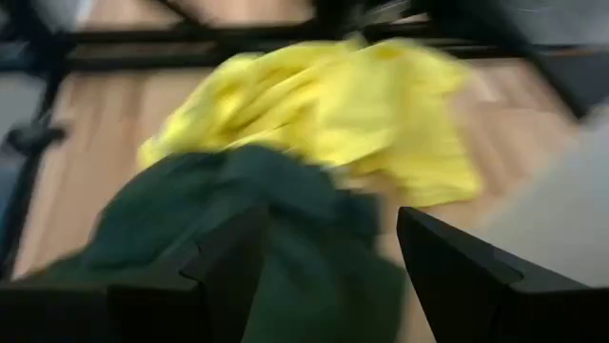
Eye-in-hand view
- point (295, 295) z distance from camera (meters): 0.24
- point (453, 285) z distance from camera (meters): 0.07
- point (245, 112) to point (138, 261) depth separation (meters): 0.11
